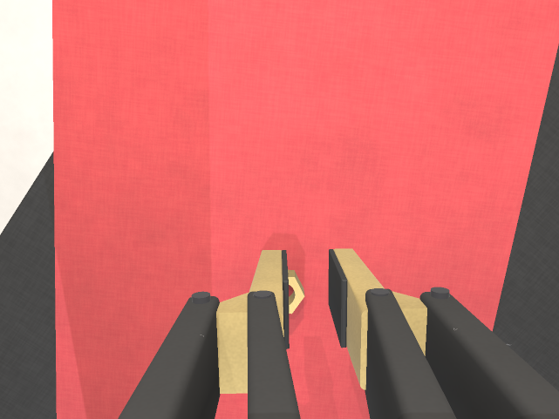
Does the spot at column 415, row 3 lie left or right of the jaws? right
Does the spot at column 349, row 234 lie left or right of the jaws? right
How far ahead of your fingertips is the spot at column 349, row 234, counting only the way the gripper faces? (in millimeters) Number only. 131
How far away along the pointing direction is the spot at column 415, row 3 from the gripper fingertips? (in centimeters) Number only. 12.5
